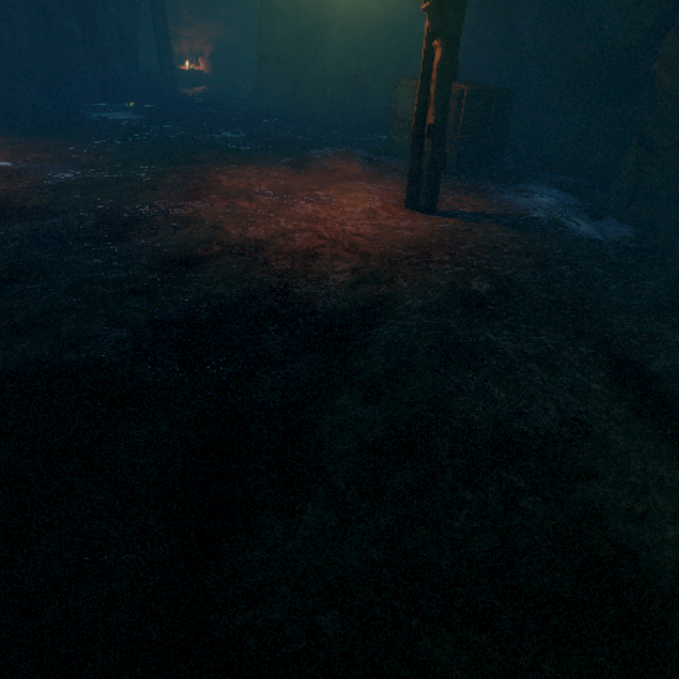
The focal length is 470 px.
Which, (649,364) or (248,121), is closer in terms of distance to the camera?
(649,364)

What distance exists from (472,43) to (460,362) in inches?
508

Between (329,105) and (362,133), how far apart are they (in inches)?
69.3

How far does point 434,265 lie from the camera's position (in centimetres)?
597

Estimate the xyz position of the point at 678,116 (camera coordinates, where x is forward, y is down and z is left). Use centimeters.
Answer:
(712, -362, -551)

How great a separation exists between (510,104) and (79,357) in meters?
10.6

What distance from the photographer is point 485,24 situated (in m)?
12.4

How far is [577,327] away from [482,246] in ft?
7.58

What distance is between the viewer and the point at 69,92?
15.2m

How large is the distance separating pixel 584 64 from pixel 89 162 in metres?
10.7

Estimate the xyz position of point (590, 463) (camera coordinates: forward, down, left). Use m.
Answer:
(3.08, 0.86, -1.74)

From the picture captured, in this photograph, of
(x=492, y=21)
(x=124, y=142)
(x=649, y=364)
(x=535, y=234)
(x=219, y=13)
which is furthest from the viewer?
(x=219, y=13)

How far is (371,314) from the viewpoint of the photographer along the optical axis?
16.2 feet

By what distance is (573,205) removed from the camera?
8786 millimetres

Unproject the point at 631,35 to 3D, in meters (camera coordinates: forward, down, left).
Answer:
(9.07, -6.21, -6.00)

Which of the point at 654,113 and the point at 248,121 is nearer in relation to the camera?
the point at 654,113

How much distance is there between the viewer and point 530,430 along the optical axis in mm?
3325

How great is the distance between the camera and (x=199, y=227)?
6587mm

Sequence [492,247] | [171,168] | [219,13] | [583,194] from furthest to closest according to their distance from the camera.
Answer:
[219,13] > [583,194] > [171,168] > [492,247]

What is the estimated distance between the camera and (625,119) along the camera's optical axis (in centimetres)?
988

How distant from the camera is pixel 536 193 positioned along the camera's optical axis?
9.21 metres

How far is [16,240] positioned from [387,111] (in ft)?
36.7

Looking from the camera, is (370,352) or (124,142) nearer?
(370,352)
